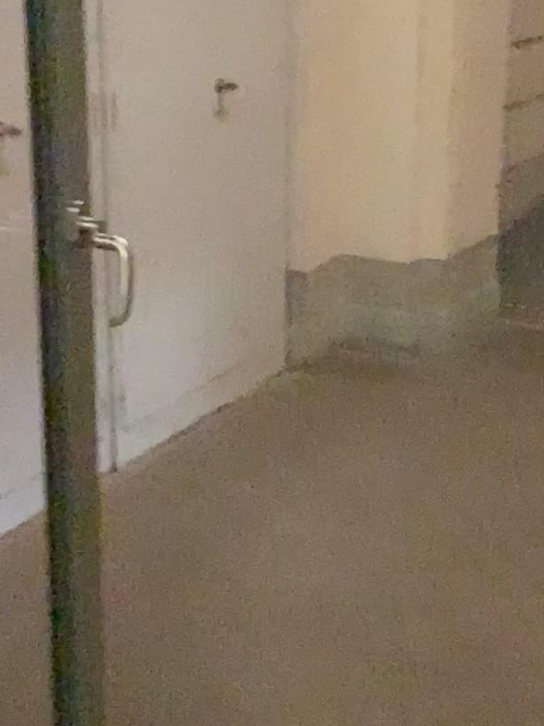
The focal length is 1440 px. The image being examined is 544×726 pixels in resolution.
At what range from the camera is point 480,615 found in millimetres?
3153

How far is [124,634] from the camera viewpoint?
3.05m

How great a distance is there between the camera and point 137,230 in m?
3.83

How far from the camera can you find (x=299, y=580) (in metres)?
3.31

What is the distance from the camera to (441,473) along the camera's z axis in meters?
3.93

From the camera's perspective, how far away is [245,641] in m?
3.03

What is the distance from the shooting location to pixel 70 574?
225 cm

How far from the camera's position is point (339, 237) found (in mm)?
4911

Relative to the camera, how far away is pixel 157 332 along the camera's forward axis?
4.04 metres

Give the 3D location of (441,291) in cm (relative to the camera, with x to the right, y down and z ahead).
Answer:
(58, -24, 492)
